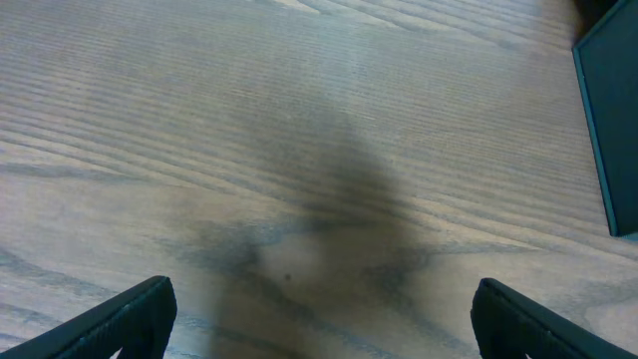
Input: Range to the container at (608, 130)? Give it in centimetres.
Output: 23.4 cm
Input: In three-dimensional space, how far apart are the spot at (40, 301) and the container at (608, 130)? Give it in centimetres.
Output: 37.7 cm
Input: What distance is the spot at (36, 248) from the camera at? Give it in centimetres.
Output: 18.0 cm
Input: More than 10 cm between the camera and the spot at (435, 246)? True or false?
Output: true
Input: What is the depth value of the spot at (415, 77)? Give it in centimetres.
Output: 25.8 cm
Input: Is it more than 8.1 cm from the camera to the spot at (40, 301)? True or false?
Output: true
